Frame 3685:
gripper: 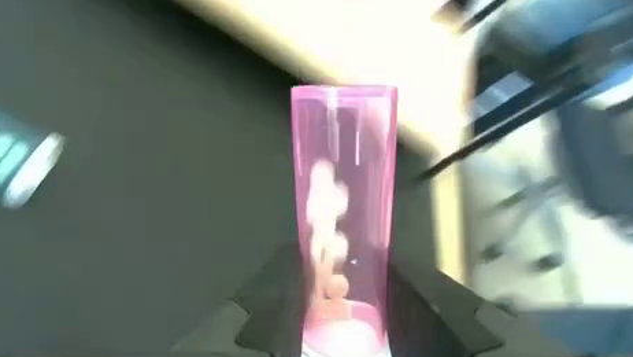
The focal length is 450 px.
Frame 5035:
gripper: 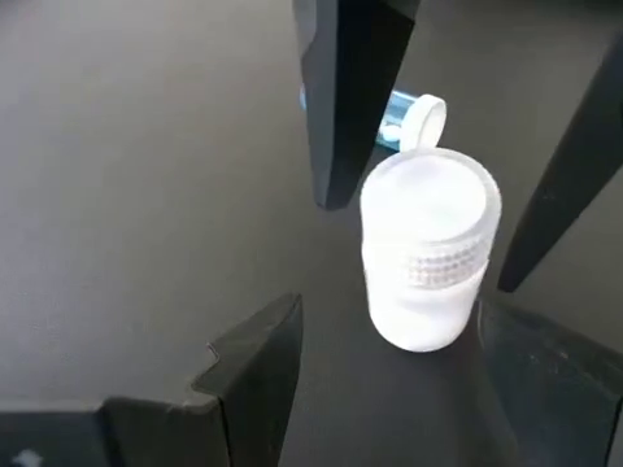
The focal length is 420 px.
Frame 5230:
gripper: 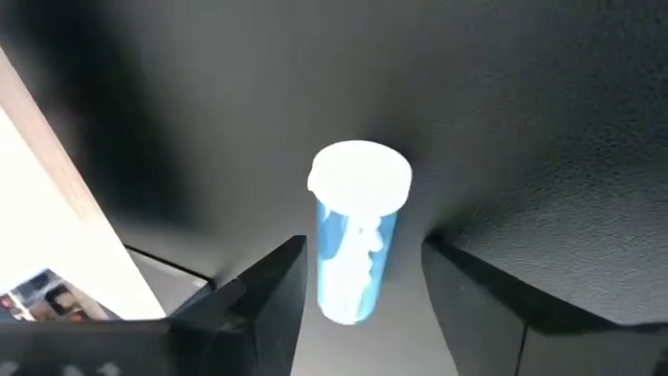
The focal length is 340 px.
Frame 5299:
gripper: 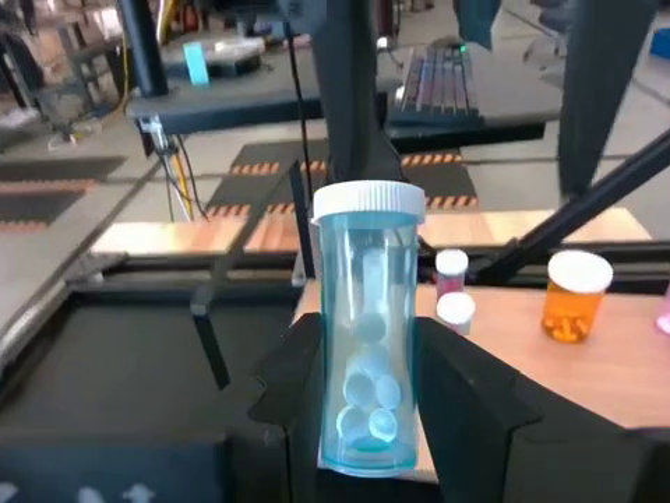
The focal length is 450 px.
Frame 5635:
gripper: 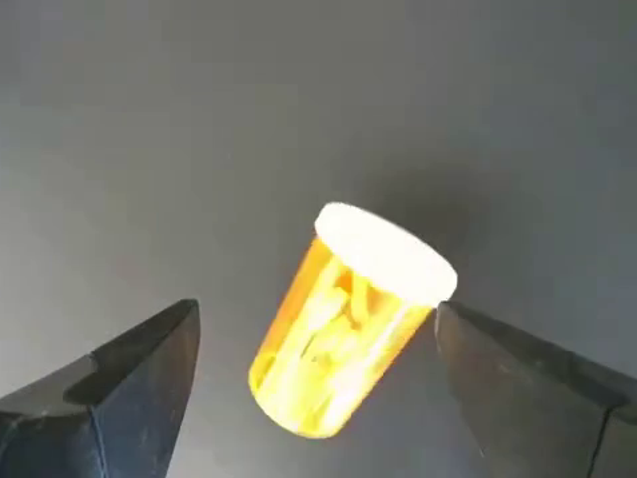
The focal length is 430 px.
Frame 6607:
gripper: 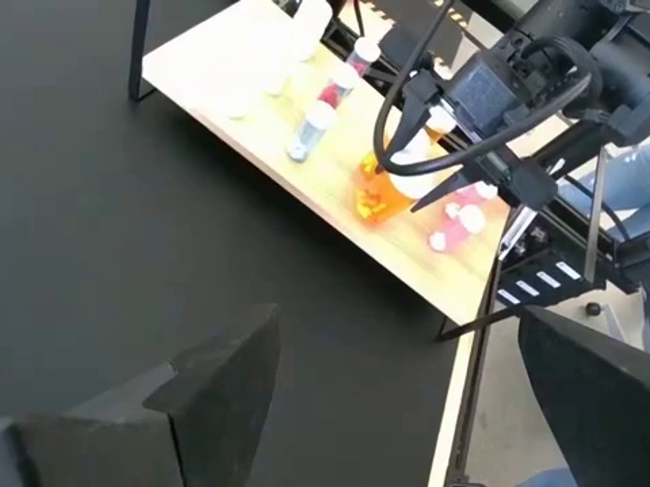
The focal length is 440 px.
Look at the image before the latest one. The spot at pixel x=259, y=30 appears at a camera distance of 161 mm.
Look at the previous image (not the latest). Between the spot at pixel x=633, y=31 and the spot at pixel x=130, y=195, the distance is 186 mm.
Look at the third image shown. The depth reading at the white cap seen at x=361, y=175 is 92 mm.
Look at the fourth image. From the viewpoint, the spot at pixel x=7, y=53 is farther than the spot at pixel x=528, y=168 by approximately 1181 mm.
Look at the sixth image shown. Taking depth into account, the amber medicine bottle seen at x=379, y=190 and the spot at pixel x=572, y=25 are 202 mm apart.
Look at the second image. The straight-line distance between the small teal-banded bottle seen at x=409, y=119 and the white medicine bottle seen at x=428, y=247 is 93 mm.
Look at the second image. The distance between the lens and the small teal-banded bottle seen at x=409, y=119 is 163 mm.
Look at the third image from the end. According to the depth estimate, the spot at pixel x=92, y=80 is 4000 mm from the camera.
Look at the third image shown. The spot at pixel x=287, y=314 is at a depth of 79 mm.
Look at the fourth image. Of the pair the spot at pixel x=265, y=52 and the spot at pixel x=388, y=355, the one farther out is the spot at pixel x=265, y=52.
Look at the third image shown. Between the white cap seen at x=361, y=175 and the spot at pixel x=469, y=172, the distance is 28 mm.
